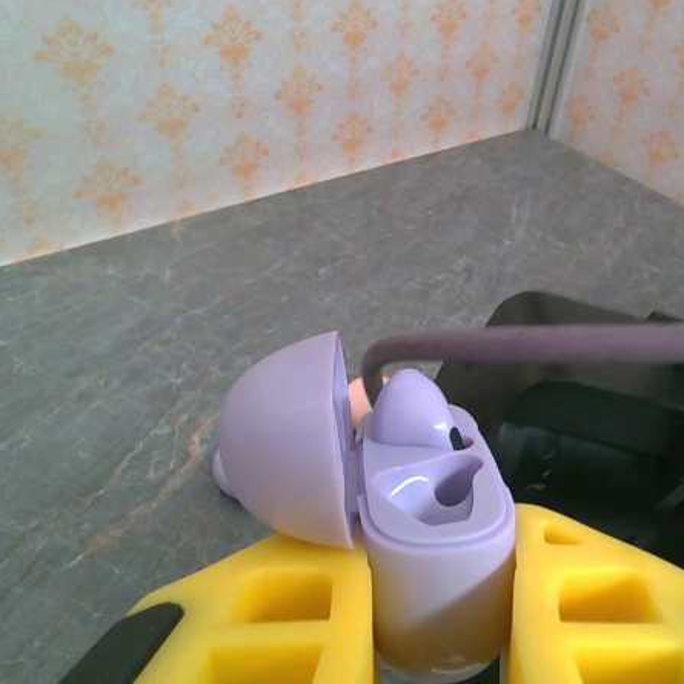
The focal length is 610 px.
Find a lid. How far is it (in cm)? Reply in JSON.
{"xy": [285, 438], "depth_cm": 7.0}
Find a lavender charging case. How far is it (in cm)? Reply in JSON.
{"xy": [429, 506], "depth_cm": 8.1}
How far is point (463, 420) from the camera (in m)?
0.101
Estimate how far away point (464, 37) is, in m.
0.778
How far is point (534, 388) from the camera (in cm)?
14.1
